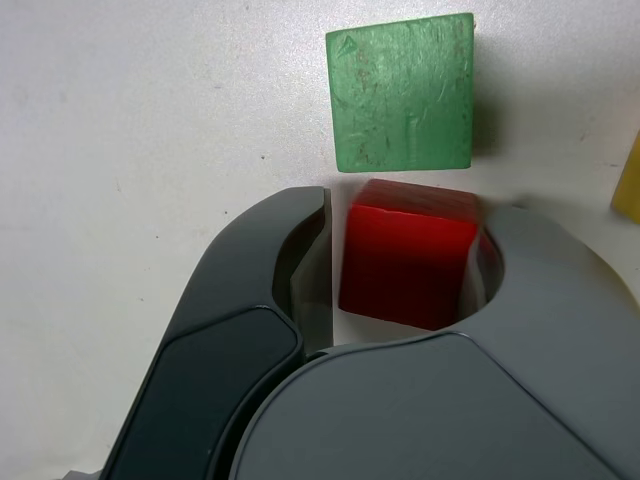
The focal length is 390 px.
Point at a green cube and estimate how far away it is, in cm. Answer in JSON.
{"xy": [401, 77], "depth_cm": 10.4}
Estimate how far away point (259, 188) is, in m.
0.17
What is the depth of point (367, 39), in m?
0.10
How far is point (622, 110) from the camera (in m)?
0.12
